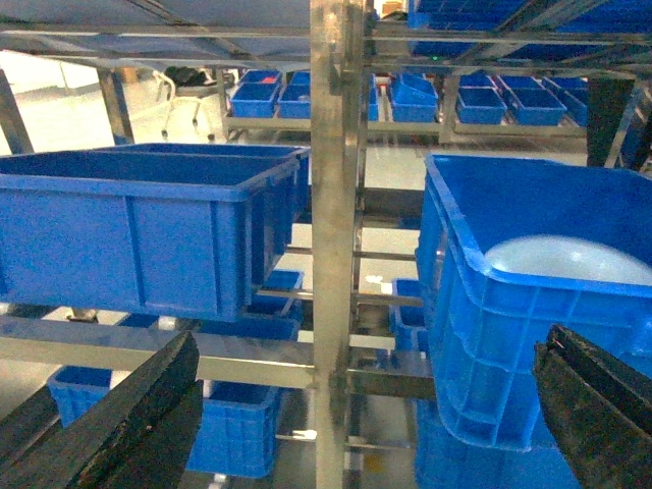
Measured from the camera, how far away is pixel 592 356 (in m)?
0.086

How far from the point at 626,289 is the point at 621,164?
0.928 meters

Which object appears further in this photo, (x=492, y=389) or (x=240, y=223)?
(x=240, y=223)

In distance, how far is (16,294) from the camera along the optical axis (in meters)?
0.543

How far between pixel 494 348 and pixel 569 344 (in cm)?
23.7

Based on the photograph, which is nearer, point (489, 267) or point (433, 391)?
point (489, 267)

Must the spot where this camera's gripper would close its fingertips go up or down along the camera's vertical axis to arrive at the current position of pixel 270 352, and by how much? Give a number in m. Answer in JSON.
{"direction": "down", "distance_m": 0.094}

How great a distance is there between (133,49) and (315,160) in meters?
0.622

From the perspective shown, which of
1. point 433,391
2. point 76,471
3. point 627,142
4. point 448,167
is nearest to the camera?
point 76,471

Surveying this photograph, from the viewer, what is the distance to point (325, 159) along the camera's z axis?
34.7cm

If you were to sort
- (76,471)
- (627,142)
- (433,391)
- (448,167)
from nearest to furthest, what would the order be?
(76,471) → (433,391) → (448,167) → (627,142)

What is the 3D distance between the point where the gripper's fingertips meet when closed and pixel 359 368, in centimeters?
38.0

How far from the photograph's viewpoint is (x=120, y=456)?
7.3 cm

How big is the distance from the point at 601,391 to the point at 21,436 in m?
1.098

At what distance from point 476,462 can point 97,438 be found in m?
0.764

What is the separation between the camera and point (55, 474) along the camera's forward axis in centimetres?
6.3

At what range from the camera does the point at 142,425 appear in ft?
0.257

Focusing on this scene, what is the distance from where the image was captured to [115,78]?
105.6cm

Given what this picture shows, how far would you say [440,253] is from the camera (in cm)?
47.4

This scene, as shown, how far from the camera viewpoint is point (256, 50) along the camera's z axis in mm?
727

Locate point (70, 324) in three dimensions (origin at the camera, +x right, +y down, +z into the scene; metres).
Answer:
(-0.340, 0.091, 0.523)

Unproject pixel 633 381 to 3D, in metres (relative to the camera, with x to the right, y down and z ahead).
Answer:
(0.055, 0.024, 0.077)

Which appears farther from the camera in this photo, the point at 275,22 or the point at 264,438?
the point at 264,438

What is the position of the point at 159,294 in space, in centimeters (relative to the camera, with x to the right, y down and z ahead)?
(-22.3, 5.2, 51.7)

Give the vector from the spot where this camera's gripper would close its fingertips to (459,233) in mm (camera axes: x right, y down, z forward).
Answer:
(98, -40, 259)

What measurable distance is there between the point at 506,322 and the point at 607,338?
0.069 m

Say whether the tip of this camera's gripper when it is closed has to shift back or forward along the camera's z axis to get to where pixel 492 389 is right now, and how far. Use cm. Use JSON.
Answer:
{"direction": "forward", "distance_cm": 22.4}
